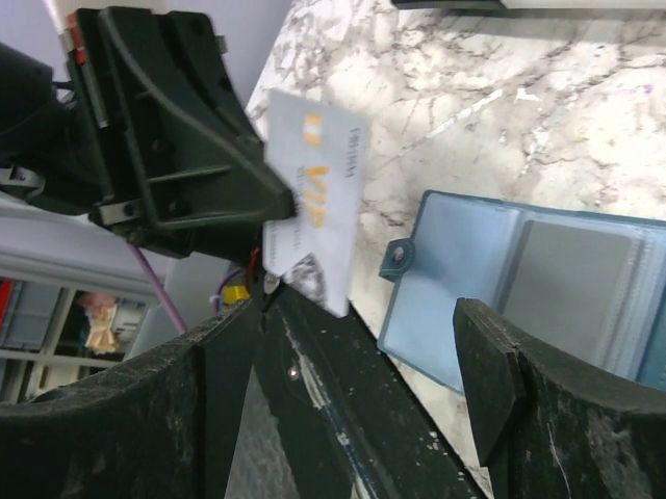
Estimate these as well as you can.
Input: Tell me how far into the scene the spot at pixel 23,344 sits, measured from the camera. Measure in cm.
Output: 221.2 cm
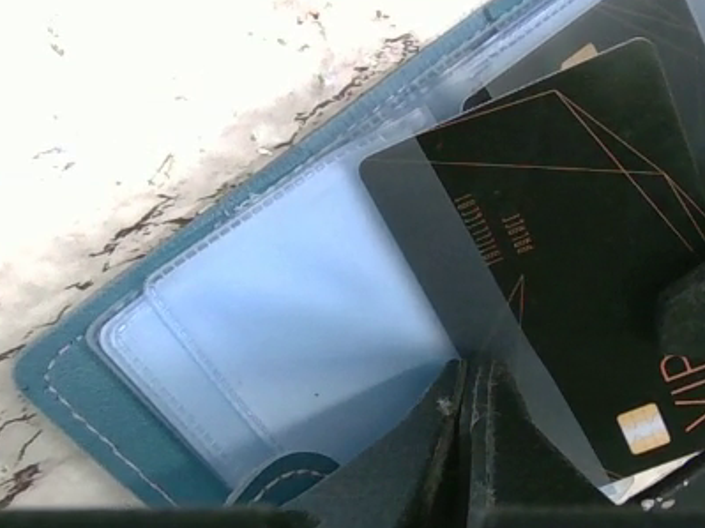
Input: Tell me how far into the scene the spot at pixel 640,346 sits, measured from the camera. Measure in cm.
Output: 14.0 cm
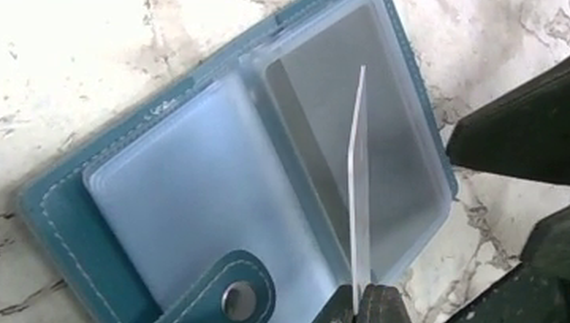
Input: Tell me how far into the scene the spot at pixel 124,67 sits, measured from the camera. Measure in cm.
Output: 18.6 cm
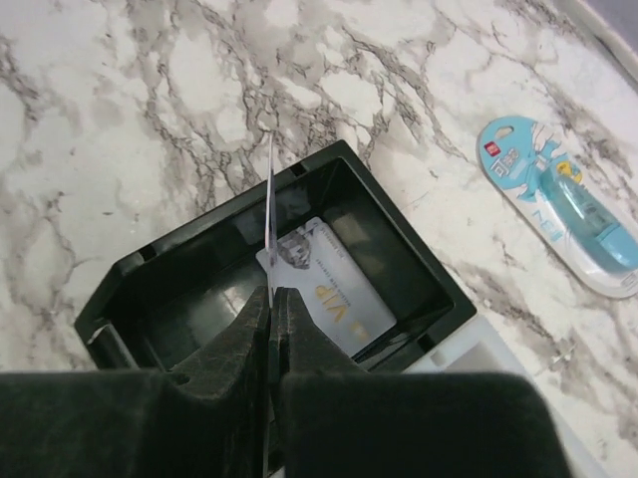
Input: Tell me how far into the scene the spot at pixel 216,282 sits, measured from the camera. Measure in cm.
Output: 28.2 cm
